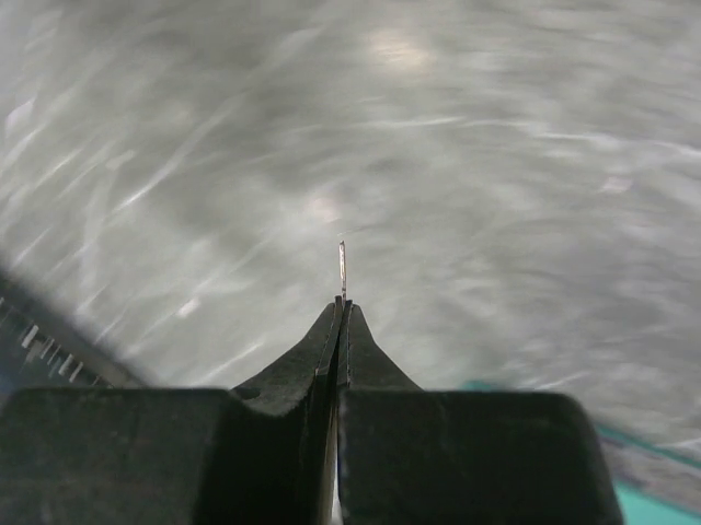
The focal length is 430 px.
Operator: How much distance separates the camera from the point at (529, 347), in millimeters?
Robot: approx. 235 mm
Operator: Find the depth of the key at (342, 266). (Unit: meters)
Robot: approx. 0.253 m
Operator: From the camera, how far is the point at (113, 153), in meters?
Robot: approx. 0.280 m
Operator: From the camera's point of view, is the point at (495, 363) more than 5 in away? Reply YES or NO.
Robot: YES
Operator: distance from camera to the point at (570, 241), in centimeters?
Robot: approx. 21.7 cm
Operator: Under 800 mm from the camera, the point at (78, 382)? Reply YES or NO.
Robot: YES
